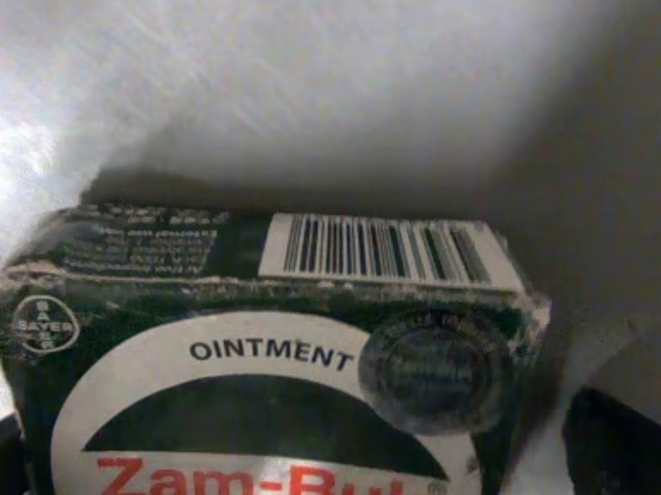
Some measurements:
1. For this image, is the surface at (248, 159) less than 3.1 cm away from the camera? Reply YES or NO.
NO.
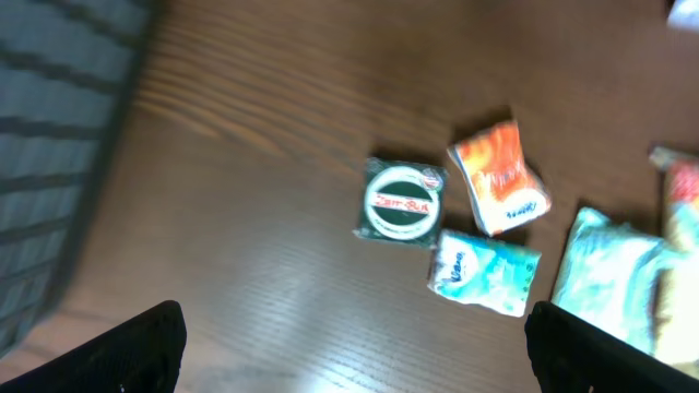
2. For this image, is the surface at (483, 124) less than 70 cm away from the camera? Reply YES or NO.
YES.
